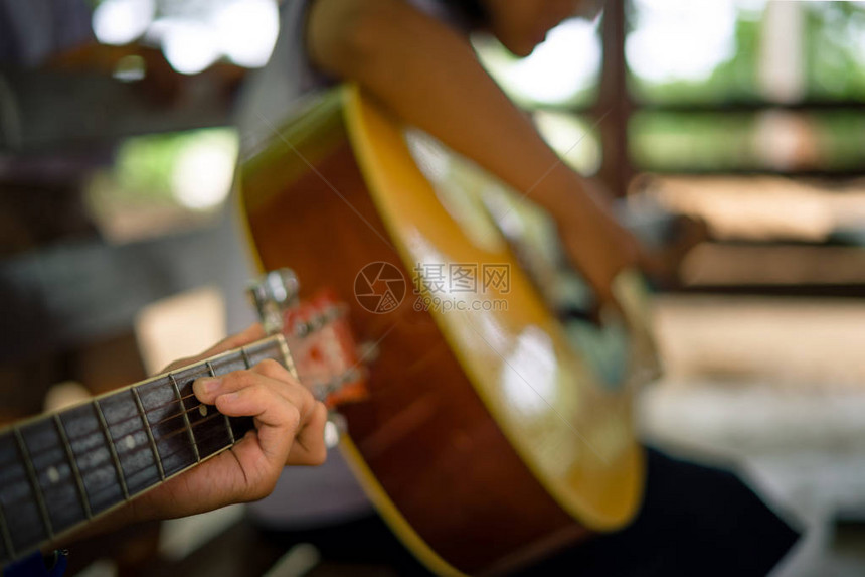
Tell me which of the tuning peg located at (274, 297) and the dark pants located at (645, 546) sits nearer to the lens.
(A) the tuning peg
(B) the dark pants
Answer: (A) the tuning peg
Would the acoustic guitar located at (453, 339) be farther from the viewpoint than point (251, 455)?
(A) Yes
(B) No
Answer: (A) Yes
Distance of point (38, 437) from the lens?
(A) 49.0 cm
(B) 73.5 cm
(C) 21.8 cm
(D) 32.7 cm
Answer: (A) 49.0 cm
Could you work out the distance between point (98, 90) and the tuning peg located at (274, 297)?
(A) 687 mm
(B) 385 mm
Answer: (A) 687 mm
